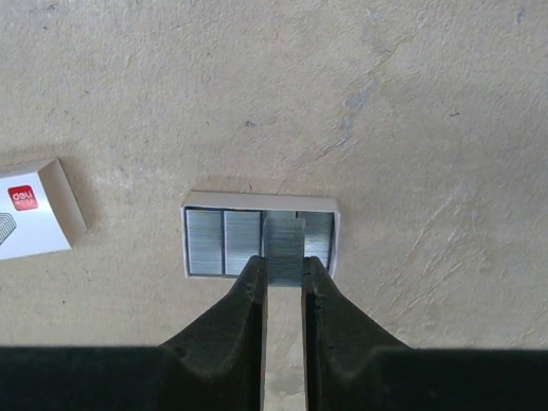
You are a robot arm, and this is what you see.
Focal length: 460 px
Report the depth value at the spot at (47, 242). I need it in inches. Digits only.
6.5
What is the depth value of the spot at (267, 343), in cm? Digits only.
20.0
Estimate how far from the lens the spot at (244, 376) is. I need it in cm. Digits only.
6.3
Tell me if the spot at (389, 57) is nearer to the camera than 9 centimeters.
no
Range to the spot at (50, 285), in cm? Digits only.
19.1
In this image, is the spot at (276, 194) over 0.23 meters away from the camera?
no
